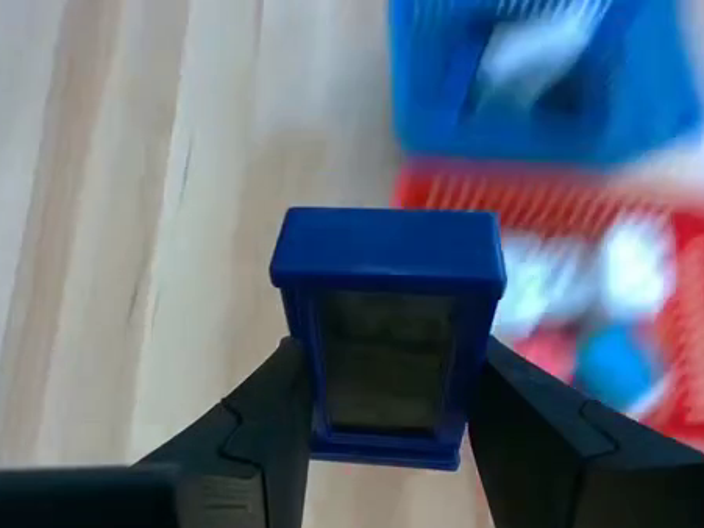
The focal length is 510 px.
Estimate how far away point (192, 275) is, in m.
0.27
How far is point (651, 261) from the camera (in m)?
0.23
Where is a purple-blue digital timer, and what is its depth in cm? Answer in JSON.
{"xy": [387, 275], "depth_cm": 7.5}
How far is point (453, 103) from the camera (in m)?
0.26
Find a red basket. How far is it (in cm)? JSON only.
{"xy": [547, 203], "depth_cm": 23.7}
